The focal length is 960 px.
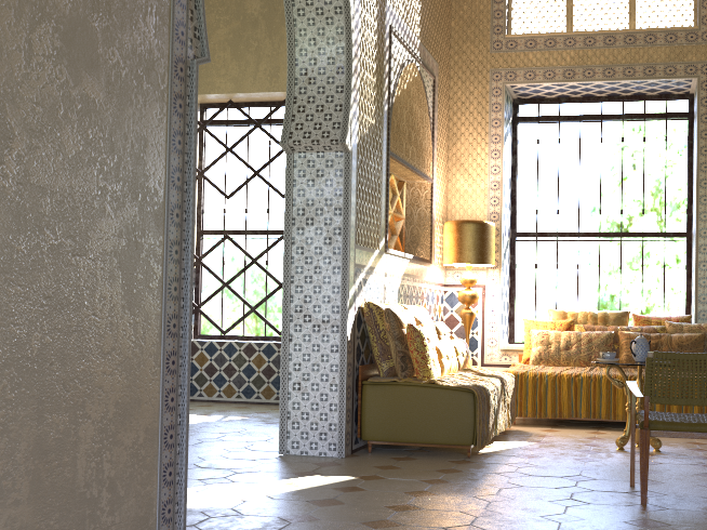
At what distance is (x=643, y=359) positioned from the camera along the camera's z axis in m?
10.5

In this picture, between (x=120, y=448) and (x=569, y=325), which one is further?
(x=569, y=325)

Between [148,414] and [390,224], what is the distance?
22.8ft

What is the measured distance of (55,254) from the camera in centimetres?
505

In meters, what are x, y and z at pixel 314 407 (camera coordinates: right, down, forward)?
(-0.40, 1.44, 9.74)

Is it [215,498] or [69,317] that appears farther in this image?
[215,498]

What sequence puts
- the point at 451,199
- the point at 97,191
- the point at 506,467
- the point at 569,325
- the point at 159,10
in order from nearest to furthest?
the point at 97,191 < the point at 159,10 < the point at 506,467 < the point at 569,325 < the point at 451,199

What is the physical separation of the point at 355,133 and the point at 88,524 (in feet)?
18.5

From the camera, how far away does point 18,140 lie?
4.77 meters

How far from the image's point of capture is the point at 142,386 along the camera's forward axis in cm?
588

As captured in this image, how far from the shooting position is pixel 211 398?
15518mm

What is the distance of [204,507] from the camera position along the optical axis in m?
7.15

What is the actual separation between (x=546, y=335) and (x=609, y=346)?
88 cm

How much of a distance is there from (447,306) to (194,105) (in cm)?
856

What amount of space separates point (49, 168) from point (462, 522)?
143 inches

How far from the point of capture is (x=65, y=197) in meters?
5.13

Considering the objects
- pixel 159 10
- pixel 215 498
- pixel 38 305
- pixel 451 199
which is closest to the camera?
pixel 38 305

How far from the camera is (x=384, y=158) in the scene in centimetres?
1109

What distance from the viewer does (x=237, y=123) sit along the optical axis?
16.3 m

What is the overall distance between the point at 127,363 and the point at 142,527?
1.02 metres

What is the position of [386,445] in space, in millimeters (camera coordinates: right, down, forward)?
(371, 2014, 10664)

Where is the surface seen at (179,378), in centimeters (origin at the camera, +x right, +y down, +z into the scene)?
(-113, 74, 634)
